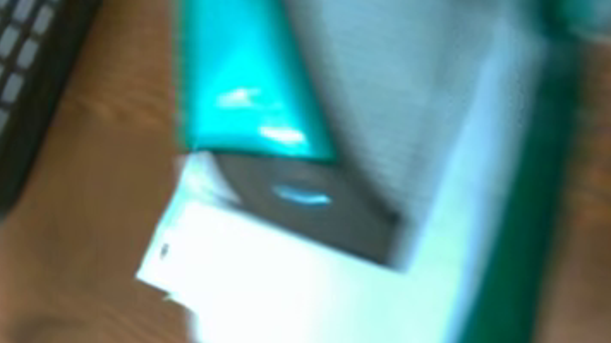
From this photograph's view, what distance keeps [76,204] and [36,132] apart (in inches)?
3.93

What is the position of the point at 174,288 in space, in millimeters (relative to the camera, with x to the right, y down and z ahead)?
(-102, 92, 432)

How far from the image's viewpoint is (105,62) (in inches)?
22.14

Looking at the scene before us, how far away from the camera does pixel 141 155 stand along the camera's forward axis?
49.8 centimetres

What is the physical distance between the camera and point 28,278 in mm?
517

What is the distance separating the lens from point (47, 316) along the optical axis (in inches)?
19.30

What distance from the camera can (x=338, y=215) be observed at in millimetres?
72

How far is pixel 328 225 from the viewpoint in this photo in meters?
0.072

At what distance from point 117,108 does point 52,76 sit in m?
0.089

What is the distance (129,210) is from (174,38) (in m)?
0.164

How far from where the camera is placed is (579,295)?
0.301m

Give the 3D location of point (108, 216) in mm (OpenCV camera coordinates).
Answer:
(-173, 40, 493)

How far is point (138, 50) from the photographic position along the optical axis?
0.545m

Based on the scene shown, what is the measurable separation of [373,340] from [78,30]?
58.6 centimetres

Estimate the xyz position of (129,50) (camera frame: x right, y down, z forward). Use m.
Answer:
(-0.170, -0.116, 0.551)

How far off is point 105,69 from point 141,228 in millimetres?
183

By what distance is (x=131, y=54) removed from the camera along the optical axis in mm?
548

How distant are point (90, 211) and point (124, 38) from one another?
0.176 meters
